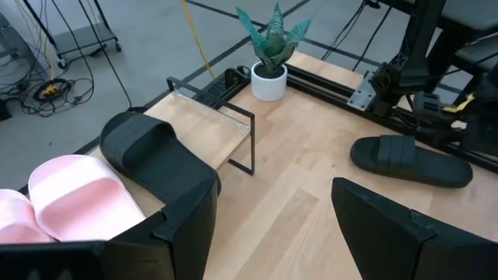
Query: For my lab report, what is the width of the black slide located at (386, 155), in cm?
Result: 7.9cm.
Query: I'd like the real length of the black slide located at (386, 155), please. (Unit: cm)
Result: 25.5cm.
